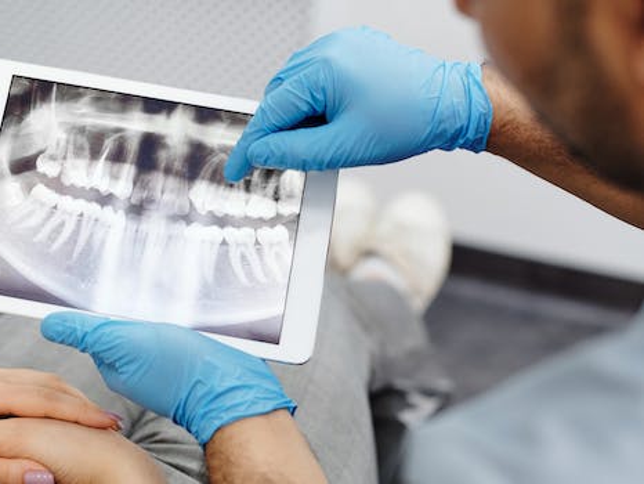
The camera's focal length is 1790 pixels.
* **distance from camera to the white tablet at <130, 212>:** 44.8 inches.
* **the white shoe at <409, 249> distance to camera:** 66.9 inches.
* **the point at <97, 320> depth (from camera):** 43.7 inches.
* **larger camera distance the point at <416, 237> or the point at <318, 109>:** The point at <416, 237>.
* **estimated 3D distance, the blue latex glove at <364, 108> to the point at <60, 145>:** 7.8 inches.
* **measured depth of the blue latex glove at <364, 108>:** 45.5 inches.
